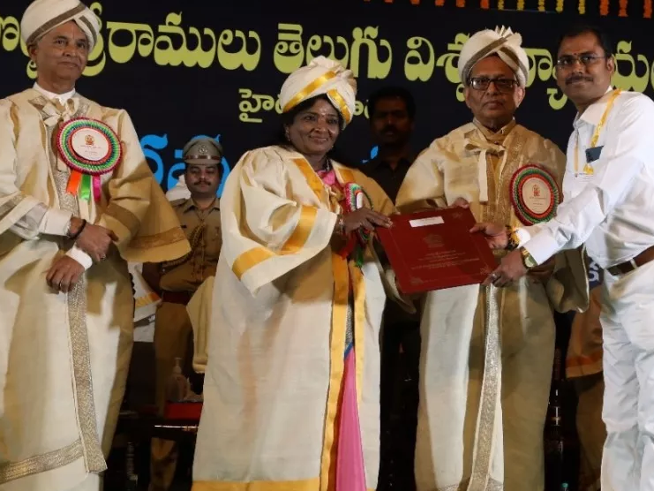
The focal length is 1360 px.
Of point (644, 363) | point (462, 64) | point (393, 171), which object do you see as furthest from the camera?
point (393, 171)

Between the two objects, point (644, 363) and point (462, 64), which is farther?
point (462, 64)

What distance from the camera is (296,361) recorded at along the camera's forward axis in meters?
4.48

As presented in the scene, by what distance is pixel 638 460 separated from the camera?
13.6 feet

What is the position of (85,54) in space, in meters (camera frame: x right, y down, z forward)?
(-0.85, -0.68, 4.87)

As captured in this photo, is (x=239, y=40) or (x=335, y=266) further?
(x=239, y=40)

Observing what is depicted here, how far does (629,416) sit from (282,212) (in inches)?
50.9

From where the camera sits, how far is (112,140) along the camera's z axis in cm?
478

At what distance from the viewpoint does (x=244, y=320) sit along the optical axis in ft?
14.9

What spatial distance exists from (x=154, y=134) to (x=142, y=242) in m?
3.10

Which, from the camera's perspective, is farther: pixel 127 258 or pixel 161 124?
pixel 161 124

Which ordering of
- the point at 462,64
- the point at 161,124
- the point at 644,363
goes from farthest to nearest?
the point at 161,124 > the point at 462,64 > the point at 644,363

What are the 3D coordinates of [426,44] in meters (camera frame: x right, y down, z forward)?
(0.58, -1.17, 7.95)

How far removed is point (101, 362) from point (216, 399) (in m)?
0.42

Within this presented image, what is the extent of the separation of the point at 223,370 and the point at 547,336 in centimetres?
111

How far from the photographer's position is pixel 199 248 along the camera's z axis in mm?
6698

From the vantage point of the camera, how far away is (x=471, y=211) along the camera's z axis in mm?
4670

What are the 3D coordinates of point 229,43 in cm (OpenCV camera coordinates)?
(-56, -116, 790)

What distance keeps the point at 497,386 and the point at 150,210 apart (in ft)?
4.49

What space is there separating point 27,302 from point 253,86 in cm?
357

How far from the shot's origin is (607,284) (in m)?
4.25

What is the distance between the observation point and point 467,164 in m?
4.80

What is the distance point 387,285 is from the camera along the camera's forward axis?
476 centimetres
